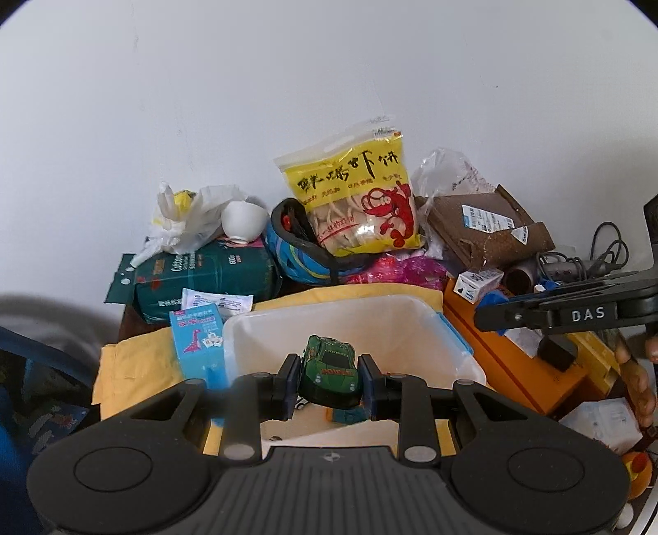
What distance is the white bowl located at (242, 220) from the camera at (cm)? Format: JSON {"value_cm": 55.7}
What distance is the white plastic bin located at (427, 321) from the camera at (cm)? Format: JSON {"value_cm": 40.3}
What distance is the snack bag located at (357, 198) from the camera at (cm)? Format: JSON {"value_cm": 58.3}
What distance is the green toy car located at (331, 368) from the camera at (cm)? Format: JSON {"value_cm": 13.2}
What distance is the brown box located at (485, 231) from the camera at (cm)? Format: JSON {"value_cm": 55.0}
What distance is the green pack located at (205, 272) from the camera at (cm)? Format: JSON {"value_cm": 50.8}
